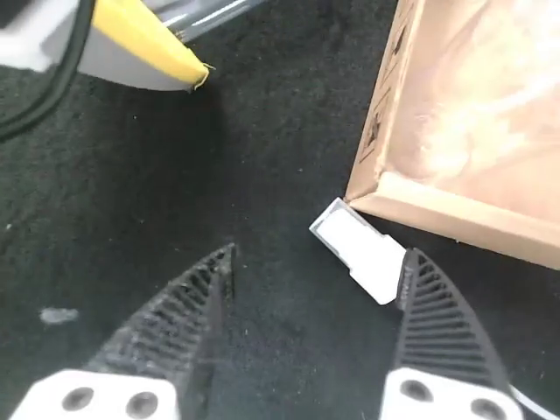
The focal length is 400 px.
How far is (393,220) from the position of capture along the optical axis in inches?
6.64

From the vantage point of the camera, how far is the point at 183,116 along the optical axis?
171 millimetres

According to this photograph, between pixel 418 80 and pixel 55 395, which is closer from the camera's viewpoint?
pixel 55 395

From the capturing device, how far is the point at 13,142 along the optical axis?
171 mm

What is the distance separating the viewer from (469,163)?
0.167 metres

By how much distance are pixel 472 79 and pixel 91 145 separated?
0.165 m

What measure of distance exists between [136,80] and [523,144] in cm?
15.6

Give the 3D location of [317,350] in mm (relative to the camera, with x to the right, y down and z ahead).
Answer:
(17, 59, 163)

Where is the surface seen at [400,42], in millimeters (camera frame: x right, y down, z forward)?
(43, -57, 137)

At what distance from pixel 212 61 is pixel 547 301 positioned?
17.7 cm

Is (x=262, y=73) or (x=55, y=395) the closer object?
(x=55, y=395)

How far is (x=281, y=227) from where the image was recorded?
167mm

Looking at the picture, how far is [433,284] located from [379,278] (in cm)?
4.8

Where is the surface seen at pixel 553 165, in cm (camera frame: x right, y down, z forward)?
(11.6, -1.7, 16.6)

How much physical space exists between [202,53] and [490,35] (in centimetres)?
12.4

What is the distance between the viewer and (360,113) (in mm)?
170

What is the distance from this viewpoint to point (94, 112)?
0.562ft

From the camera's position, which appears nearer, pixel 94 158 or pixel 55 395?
pixel 55 395

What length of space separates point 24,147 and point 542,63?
22.4 cm

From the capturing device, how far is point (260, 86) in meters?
0.171

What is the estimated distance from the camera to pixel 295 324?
16.4 cm
